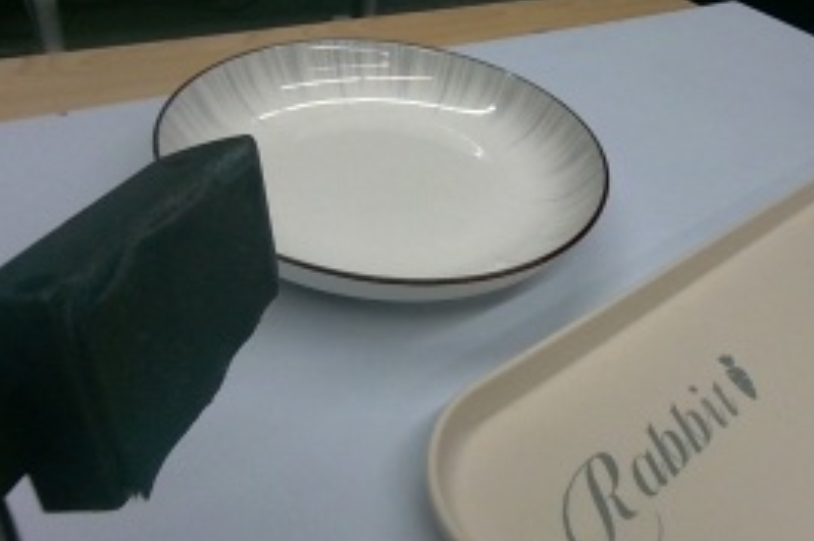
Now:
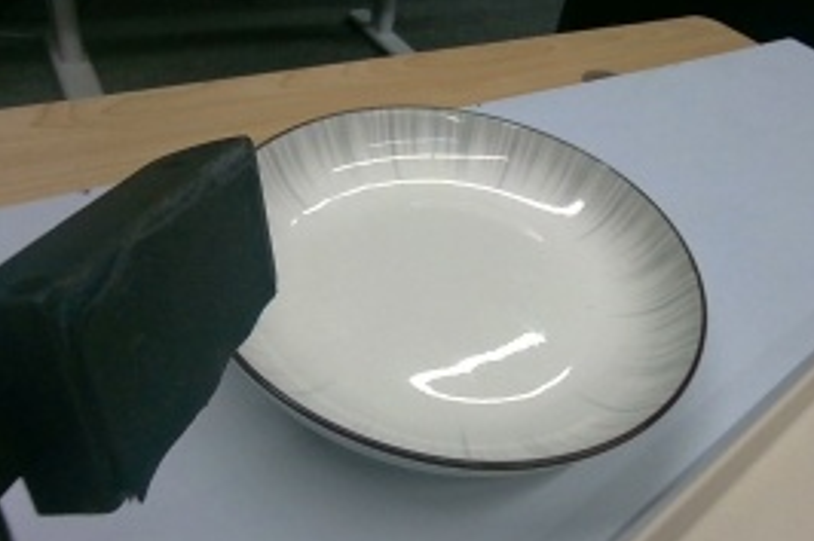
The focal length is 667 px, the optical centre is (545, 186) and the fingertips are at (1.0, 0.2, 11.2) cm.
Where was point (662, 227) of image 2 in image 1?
[578, 130]
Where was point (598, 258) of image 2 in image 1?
[526, 161]
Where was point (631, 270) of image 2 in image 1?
[552, 167]
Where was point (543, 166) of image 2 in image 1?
[477, 87]
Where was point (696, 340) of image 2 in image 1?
[595, 206]
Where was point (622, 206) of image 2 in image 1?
[546, 116]
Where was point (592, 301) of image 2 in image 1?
[516, 193]
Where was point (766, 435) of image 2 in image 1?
[661, 289]
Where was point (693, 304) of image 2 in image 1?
[596, 184]
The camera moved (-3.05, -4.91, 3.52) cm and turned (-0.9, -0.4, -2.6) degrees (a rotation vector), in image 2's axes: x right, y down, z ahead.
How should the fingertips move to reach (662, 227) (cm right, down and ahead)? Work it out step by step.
Same point in image 1: (578, 130)
Lens distortion: small
With the camera's turn undone = (578, 130) rotated by (0.9, 0.4, 2.6) degrees = (585, 121)
Disparity in y = 121 - 227 = -106 px
Pixels from centre = 121 - 186 = -65 px
Depth = (focal length · move down - pixels from centre · move ahead) / disparity = (667 · (-4.91) - (-65) · 3.52) / (-106) = (-3274.97 - (-228.8)) / (-106) = -3046.17 / (-106) = 28.7 cm
Right of the camera = (x - centre x) · depth / focal length = (662 - 545) · 28.7 / 667 = 5.0 cm
Down from the camera = (y - centre y) · depth / focal length = (227 - 186) · 28.7 / 667 = 1.8 cm
Offset = (right, down, depth) - fingertips = (5.0, 1.8, 28.7) - (1.0, 0.2, 11.2) = (4.0, 1.6, 17.5) cm
Would closing now pinch that exact spot? no
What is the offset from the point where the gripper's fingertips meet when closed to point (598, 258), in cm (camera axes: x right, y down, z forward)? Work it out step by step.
Same point in image 1: (526, 161)
Lens distortion: small
With the camera's turn undone = (526, 161) rotated by (0.9, 0.4, 2.6) degrees = (532, 150)
Disparity in y = 150 - 258 = -108 px
Pixels from centre = 150 - 186 = -36 px
Depth = (focal length · move down - pixels from centre · move ahead) / disparity = (667 · (-4.91) - (-36) · 3.52) / (-108) = (-3274.97 - (-126.72)) / (-108) = -3148.25 / (-108) = 29.2 cm
Right of the camera = (x - centre x) · depth / focal length = (598 - 545) · 29.2 / 667 = 2.3 cm
Down from the camera = (y - centre y) · depth / focal length = (258 - 186) · 29.2 / 667 = 3.2 cm
Offset = (right, down, depth) - fingertips = (2.3, 3.2, 29.2) - (1.0, 0.2, 11.2) = (1.3, 3.0, 18.0) cm
Would closing now pinch that exact spot? no
